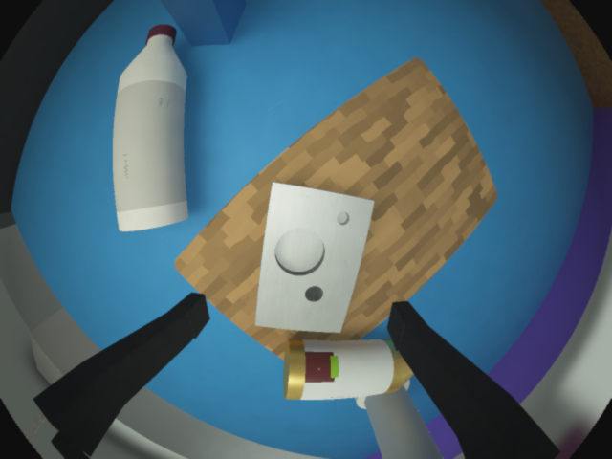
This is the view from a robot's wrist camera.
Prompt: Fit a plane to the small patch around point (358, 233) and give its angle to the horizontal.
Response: 0 deg.

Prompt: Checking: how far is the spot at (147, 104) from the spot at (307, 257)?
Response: 179 millimetres.

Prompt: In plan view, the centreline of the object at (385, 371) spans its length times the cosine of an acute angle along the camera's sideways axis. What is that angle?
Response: 9 deg.

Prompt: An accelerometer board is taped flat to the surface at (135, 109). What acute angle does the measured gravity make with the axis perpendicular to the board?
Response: 14 deg.

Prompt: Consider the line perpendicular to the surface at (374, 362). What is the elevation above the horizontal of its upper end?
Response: 33 deg.

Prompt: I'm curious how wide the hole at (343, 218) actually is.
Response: 11 millimetres.

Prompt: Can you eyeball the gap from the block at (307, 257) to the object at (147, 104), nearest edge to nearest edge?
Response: 68 millimetres.

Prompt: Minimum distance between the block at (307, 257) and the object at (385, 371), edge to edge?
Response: 21 millimetres.

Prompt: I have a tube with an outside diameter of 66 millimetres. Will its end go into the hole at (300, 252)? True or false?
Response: False.

